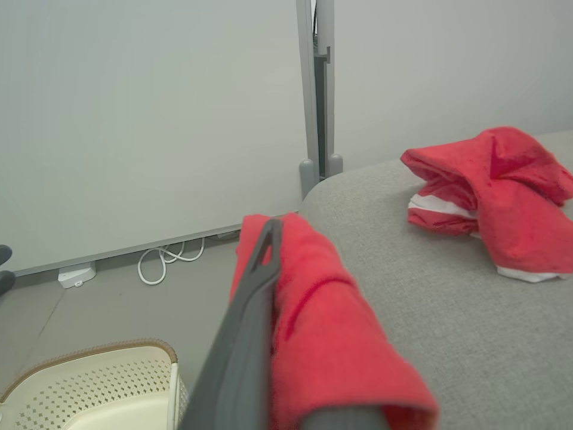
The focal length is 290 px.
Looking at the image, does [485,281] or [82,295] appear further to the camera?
[82,295]

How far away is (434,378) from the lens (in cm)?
21.6

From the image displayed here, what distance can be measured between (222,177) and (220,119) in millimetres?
149

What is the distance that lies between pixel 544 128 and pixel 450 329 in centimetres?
94.3

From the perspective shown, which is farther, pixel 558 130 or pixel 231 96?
pixel 558 130

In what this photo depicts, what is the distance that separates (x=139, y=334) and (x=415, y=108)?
0.878 m

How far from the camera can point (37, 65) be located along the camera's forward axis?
53.8 cm

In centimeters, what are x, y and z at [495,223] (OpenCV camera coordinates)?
(17.4, 0.7, 23.9)

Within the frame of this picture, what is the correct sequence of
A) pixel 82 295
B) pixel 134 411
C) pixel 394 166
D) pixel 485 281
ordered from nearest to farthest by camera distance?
pixel 485 281
pixel 394 166
pixel 134 411
pixel 82 295

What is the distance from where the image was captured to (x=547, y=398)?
18.5cm

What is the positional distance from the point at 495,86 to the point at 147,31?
2.736 ft

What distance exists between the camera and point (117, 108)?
61.2cm

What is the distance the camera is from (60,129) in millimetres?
610

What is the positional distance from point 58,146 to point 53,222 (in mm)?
217

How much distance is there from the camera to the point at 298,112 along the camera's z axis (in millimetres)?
696

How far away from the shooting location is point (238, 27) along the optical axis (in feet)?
1.879

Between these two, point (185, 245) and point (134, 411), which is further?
point (185, 245)

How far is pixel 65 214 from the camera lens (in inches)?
28.40

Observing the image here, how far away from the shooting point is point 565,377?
0.629 feet

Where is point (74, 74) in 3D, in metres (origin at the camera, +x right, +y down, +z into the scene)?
(-0.420, -0.279, 0.560)

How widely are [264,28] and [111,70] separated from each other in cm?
32.0

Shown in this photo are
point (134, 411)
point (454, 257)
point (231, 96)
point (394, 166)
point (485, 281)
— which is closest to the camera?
point (485, 281)

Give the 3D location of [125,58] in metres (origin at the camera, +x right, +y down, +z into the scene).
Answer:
(-0.320, -0.309, 0.563)
